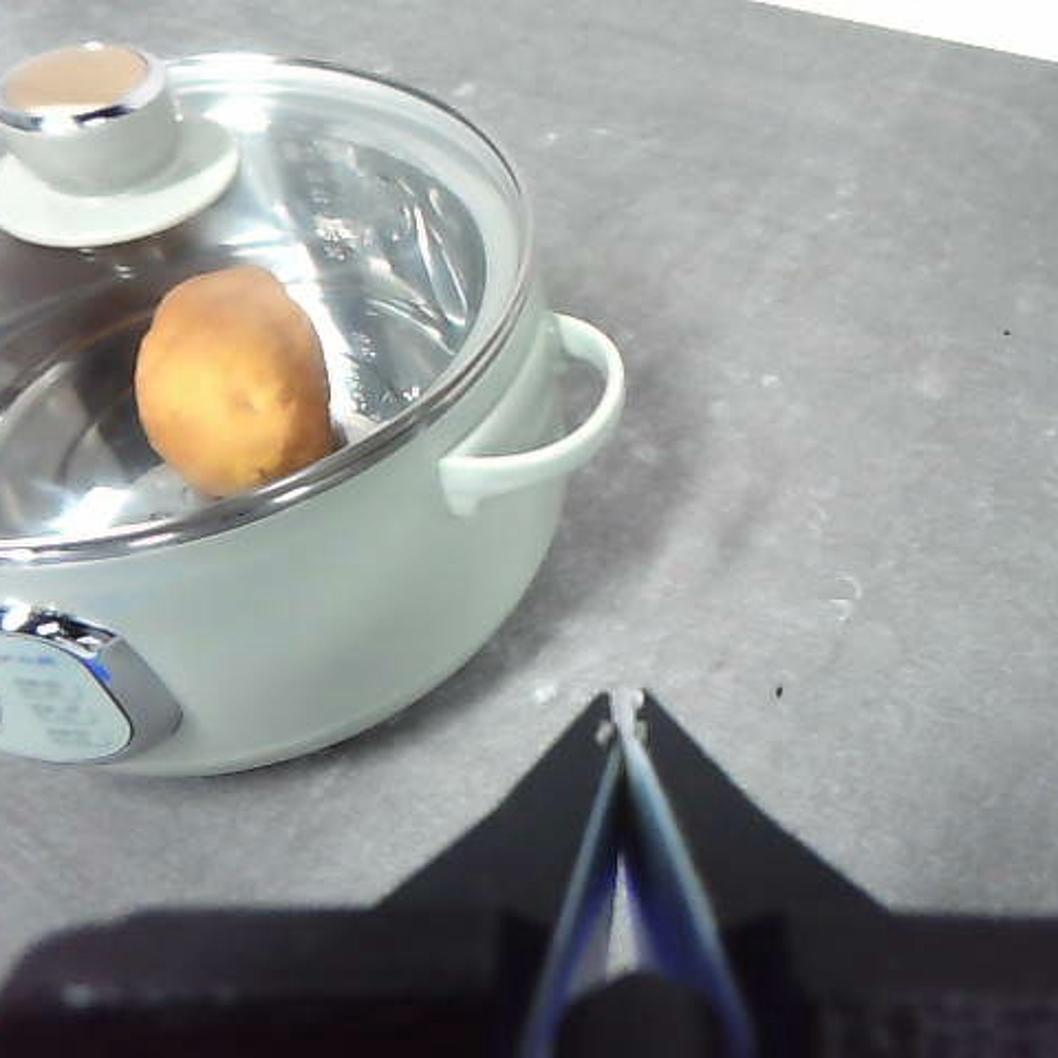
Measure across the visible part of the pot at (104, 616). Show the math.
True span ≈ 25.3 cm
Edges: (262, 58), (262, 763)
Span in pixels = 763 − 58 = 705 px
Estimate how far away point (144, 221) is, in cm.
27.3
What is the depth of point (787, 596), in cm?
39.2
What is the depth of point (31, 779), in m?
0.347
